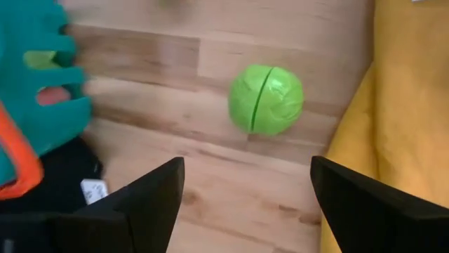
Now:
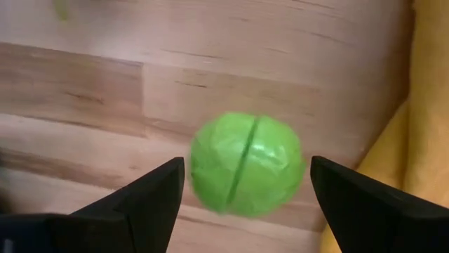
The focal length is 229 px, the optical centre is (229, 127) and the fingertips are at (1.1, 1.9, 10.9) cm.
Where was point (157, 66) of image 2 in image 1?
[208, 41]
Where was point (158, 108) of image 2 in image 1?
[208, 70]
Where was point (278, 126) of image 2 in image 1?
[286, 71]
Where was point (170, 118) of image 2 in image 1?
[215, 77]
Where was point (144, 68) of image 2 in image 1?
[199, 42]
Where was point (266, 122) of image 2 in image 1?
[278, 69]
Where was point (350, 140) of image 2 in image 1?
[339, 90]
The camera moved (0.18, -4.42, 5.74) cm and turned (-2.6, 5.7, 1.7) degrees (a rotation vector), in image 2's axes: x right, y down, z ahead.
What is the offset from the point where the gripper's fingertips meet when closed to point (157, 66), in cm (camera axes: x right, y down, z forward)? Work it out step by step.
Match in image 1: (208, 41)
Lens distortion: small
Corrected for the turn = (208, 41) rotated by (2.6, -5.7, -1.7) degrees = (181, 29)
Disparity in y = 29 - 66 = -37 px
Pixels from centre = 29 - 127 = -98 px
Depth = (focal length × move down - pixels from centre × move ahead) / disparity = (229 × (-4.42) - (-98) × 5.74) / (-37) = (-1012.18 - (-562.52)) / (-37) = -449.66 / (-37) = 12.2 cm
Right of the camera = (x - centre x) × depth / focal length = (157 - 229) × 12.2 / 229 = -3.8 cm
Down from the camera = (y - centre y) × depth / focal length = (66 - 127) × 12.2 / 229 = -3.2 cm
Offset = (right, down, depth) - fingertips = (-3.8, -3.2, 12.2) - (1.1, 1.9, 10.9) = (-4.9, -5.1, 1.3) cm
Between the fingers? no
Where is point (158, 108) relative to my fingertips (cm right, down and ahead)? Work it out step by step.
Match in image 1: (208, 70)
Lens distortion: small
Corrected for the turn = (208, 70) rotated by (2.6, -5.7, -1.7) degrees = (182, 59)
Disparity in y = 59 - 108 = -49 px
Pixels from centre = 59 - 127 = -68 px
Depth = (focal length × move down - pixels from centre × move ahead) / disparity = (229 × (-4.42) - (-68) × 5.74) / (-49) = (-1012.18 - (-390.32)) / (-49) = -621.86 / (-49) = 12.7 cm
Right of the camera = (x - centre x) × depth / focal length = (158 - 229) × 12.7 / 229 = -3.9 cm
Down from the camera = (y - centre y) × depth / focal length = (108 - 127) × 12.7 / 229 = -1.1 cm
Offset = (right, down, depth) - fingertips = (-3.9, -1.1, 12.7) - (1.1, 1.9, 10.9) = (-5.0, -3.0, 1.8) cm
Between the fingers? no
